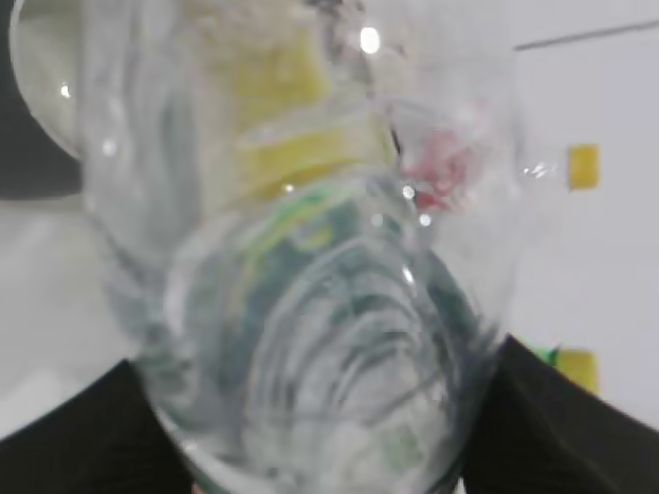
1. Tell me how far into the scene the spot at pixel x=546, y=282 sits, measured from the camera. No need to be exact. Tell me briefly.
Somewhere near 0.35 meters.
2. distance from camera to the spot at pixel x=559, y=291? No need to be exact. Answer in a sentence.
It's roughly 0.35 meters from the lens.
3. Camera distance of the spot at pixel x=149, y=415? No need to be exact. Tell me briefly.
0.08 meters from the camera.
4. Quick check: how far is the spot at pixel x=545, y=261 from the spot at pixel x=516, y=364? No need to be exact. Answer in a sentence.
My estimate is 0.29 meters.
